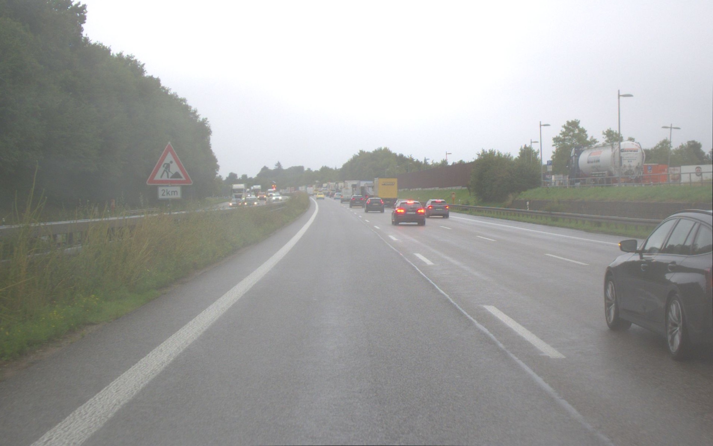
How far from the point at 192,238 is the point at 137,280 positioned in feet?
27.9

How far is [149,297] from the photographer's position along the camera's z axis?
19611 millimetres

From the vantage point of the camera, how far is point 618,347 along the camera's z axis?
13402 mm

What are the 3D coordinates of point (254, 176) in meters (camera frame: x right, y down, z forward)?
(-2.53, -1.05, 32.22)

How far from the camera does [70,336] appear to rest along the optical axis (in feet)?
45.5

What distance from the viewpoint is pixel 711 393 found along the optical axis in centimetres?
1025

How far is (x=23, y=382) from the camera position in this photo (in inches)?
411

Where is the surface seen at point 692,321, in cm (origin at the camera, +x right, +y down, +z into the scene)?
(276, 84, 1038)

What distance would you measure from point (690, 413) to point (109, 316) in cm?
884

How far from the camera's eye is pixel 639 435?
835 cm

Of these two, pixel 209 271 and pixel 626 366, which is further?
pixel 209 271

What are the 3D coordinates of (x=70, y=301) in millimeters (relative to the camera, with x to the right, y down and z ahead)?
(-3486, 1010, 15636)

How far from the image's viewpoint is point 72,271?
16054 millimetres

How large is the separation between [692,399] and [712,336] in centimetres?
111

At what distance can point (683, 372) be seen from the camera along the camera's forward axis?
37.6ft

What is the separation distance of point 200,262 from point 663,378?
16061mm

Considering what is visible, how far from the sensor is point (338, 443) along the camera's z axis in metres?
8.14

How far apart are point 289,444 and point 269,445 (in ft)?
0.43

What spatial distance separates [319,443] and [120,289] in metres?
10.8

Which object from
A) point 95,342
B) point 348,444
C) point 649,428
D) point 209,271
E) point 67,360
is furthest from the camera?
point 209,271

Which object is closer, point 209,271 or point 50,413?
point 50,413

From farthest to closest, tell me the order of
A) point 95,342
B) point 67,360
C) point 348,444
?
point 95,342, point 67,360, point 348,444

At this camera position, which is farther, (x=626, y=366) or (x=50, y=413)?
(x=626, y=366)
